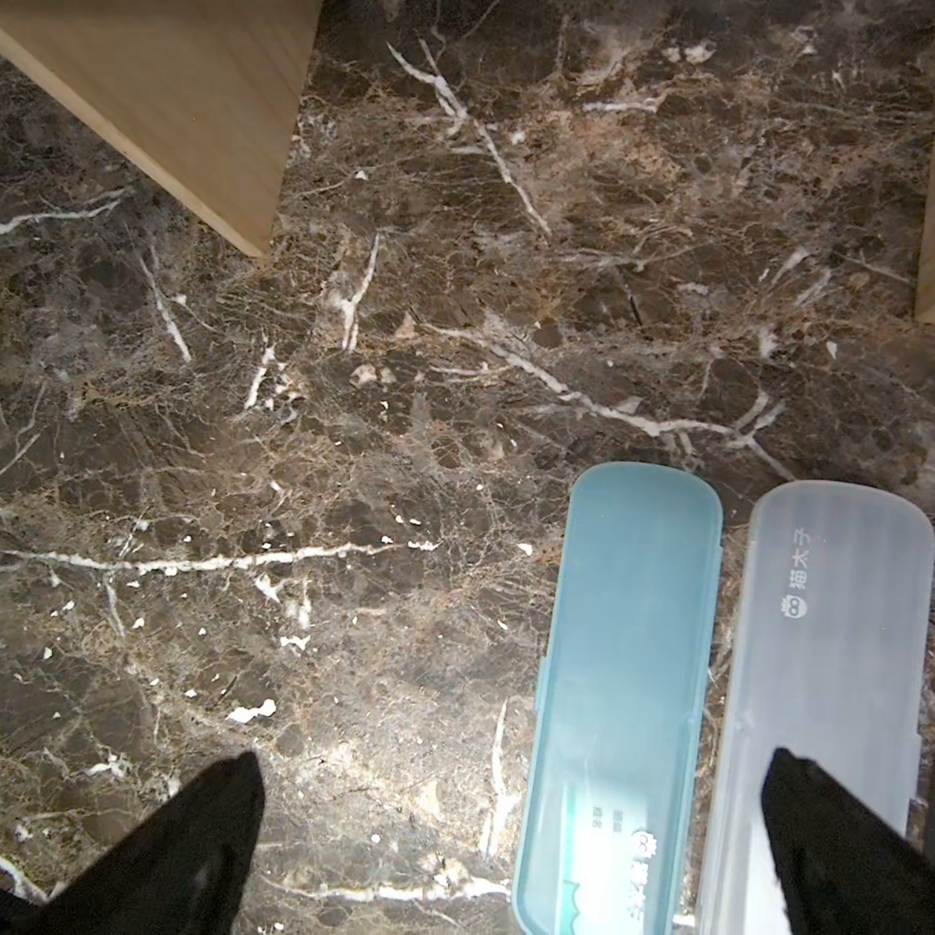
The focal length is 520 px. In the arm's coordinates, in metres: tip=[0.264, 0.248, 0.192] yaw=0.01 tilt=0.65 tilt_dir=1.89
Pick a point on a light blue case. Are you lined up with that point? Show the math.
Light blue case: at (598, 874)
Spot straight below the gripper: (585, 647)
Offset right in the image ≈ 0.004 m
Offset up in the image ≈ -0.095 m
Image right, in the arm's axes = (cos(yaw), sin(yaw)) = (cos(0.01), sin(0.01)) = (1.000, 0.010)
Image up, in the arm's axes = (-sin(yaw), cos(yaw)) = (-0.010, 1.000)
Move = offset right * image right + offset up * image up = 0.004 * (1.000, 0.010) + (-0.095) * (-0.010, 1.000) = (0.005, -0.095) m
Target = tip + move = (0.264, 0.248) + (0.005, -0.095) = (0.269, 0.153) m
Length of the move = sqrt(0.005^2 + (-0.095)^2) = 0.095 m
Lined up (within 0.02 m)? 0.095 >= 0.02, so no
